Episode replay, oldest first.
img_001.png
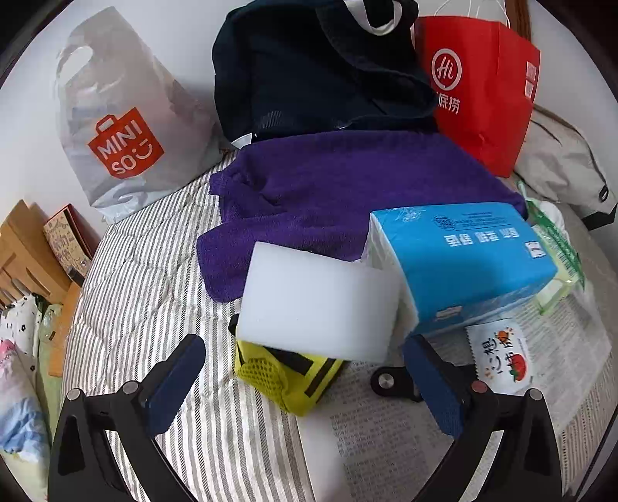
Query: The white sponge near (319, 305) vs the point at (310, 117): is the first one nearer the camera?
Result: Yep
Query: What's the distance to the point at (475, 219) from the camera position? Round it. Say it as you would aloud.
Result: Fourteen centimetres
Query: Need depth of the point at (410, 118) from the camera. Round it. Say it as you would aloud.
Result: Twenty-seven centimetres
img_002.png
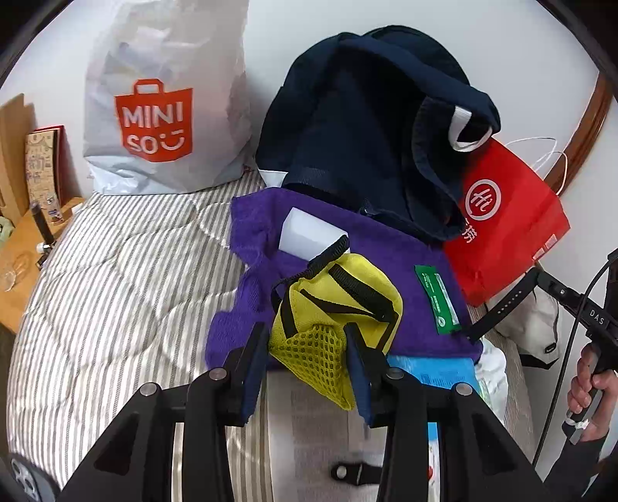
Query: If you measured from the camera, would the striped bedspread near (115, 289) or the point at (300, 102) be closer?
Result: The striped bedspread near (115, 289)
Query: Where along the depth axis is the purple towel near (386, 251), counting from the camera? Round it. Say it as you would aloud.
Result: Thirty-six centimetres
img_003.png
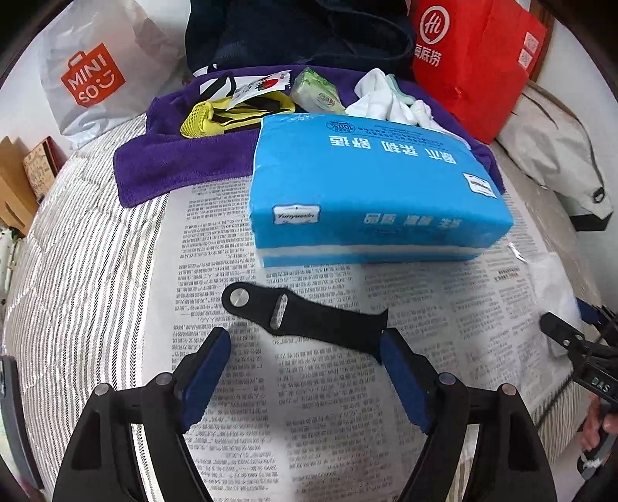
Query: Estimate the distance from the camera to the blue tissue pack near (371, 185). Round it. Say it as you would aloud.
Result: Ten centimetres
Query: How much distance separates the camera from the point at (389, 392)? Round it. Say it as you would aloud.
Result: Eleven centimetres
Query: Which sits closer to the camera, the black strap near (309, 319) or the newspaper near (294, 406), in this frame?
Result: The newspaper
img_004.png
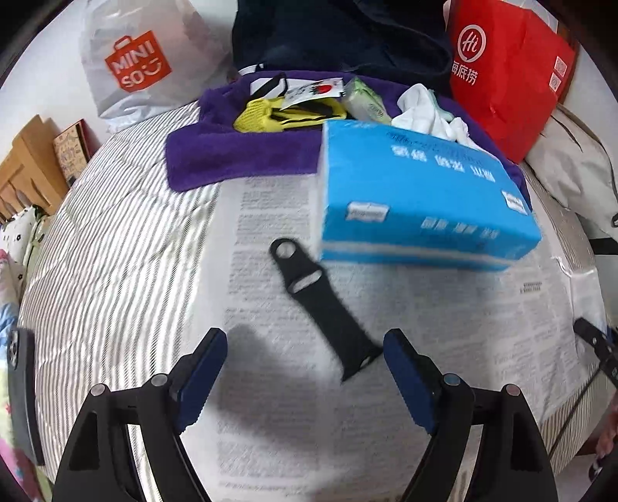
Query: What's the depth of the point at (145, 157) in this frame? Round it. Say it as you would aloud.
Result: Twenty-two centimetres
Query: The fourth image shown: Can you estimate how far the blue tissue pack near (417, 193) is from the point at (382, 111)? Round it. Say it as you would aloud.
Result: Fifteen centimetres
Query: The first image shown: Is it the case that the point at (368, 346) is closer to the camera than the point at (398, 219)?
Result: Yep
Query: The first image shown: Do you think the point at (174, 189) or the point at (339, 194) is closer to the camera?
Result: The point at (339, 194)
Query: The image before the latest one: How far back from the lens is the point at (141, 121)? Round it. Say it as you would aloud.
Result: Twenty-four centimetres
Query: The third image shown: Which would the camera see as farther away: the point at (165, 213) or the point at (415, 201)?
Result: The point at (165, 213)
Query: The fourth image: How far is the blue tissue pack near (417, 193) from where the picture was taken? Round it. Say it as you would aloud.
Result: Ten centimetres
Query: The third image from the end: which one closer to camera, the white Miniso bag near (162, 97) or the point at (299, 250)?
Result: The white Miniso bag near (162, 97)
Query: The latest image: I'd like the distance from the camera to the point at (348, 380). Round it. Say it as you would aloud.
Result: Eleven centimetres
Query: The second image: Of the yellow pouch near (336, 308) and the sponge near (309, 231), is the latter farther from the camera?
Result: Yep
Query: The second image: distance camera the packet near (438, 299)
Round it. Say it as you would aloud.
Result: Thirty-four centimetres
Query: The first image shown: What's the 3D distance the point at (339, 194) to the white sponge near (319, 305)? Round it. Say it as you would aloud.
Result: Seventeen centimetres
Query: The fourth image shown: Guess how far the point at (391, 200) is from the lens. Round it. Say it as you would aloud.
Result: Ten centimetres
